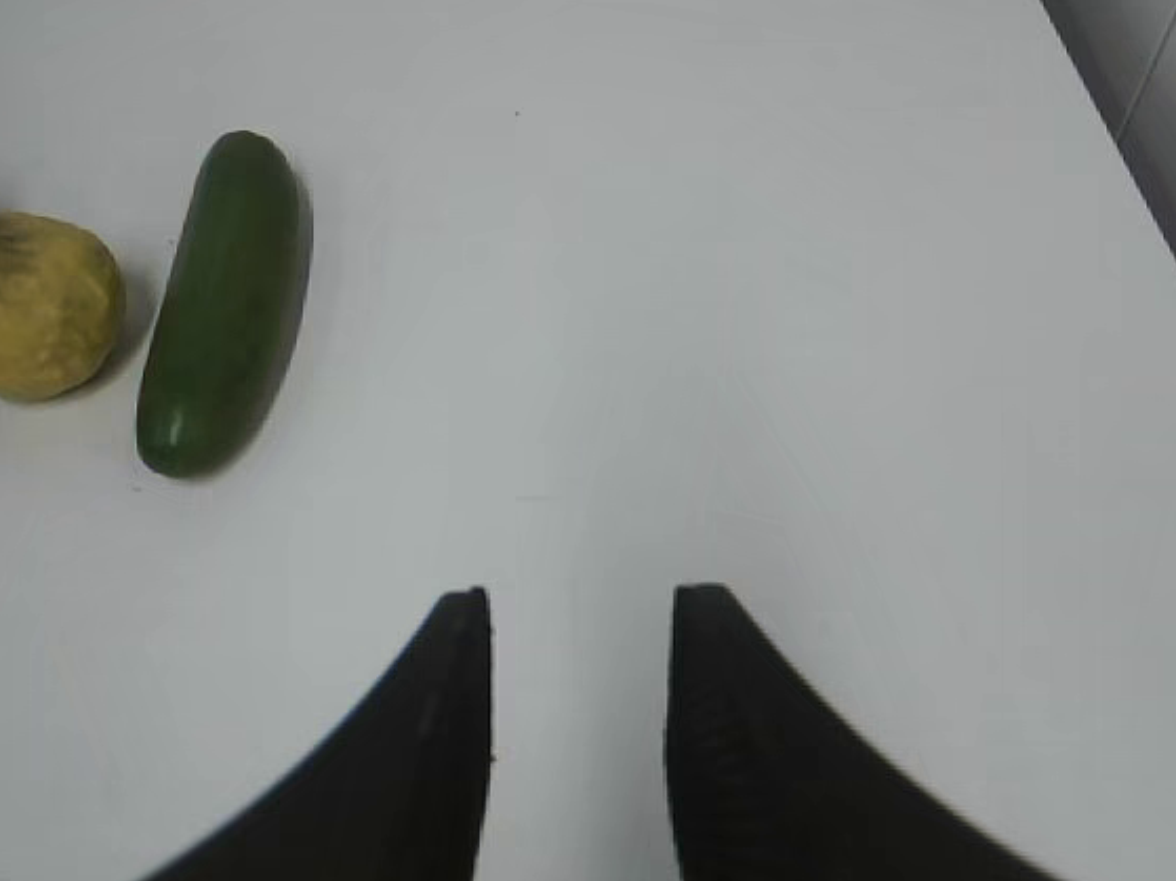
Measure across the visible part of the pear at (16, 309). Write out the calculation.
Actual span ≈ 7.2 cm
Edges: (16, 213), (16, 400)
Span in the image = 400 − 213 = 187 px
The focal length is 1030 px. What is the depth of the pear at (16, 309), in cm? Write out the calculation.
Depth = focal length × actual span ÷ span in the image = 1030 × 7.2 ÷ 187 = 39.7 cm
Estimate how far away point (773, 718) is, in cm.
8.8
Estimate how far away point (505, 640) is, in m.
0.362
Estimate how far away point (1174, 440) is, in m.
0.403
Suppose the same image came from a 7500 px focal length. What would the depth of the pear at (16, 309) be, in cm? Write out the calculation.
Depth = focal length × actual span ÷ span in the image = 7500 × 7.2 ÷ 187 = 288.8 cm
